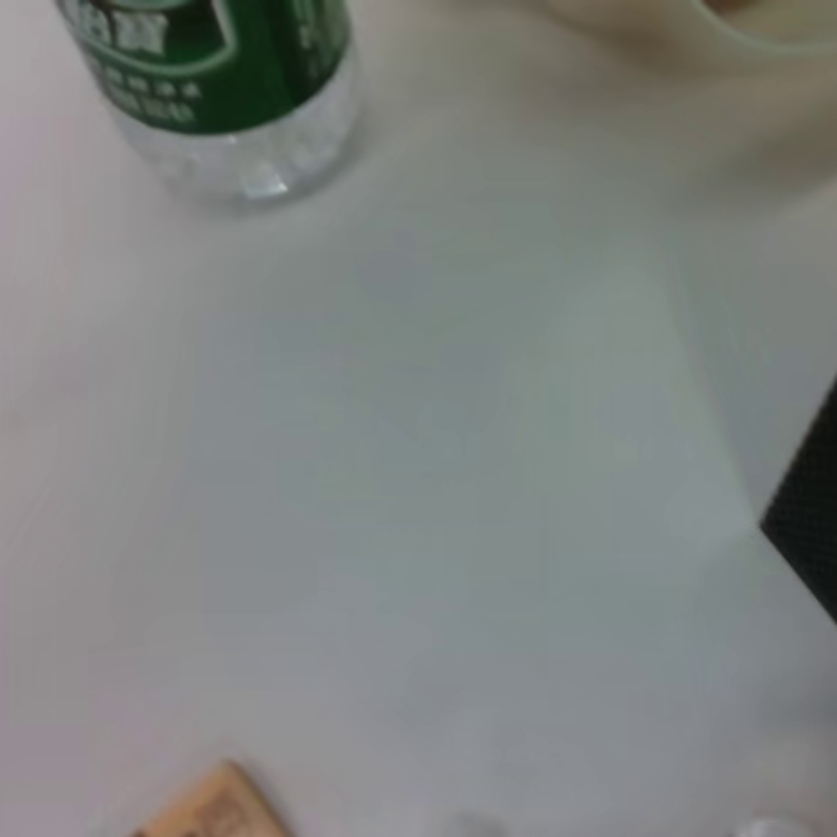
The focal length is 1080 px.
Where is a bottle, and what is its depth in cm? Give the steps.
Position in the image: (230, 94)
Edges: (108, 100), (356, 100)
Size in pixels = 356 - 108 = 248 px
Actual size ~ 5.4 cm
Distance = focal length * actual size / size in pixels = 1080 * 5.4 / 248 = 23.5 cm
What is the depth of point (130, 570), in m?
0.229
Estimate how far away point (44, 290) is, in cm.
25.7
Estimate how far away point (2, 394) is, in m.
0.246
